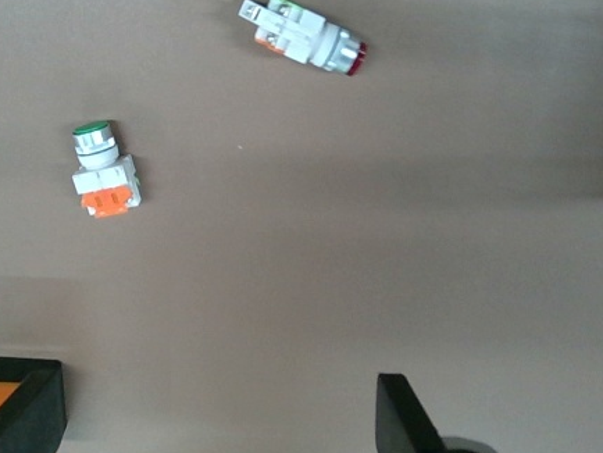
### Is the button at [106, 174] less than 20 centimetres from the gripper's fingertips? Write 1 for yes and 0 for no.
0

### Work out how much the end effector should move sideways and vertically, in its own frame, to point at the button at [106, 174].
9.0 centimetres to the left, then 6.1 centimetres up

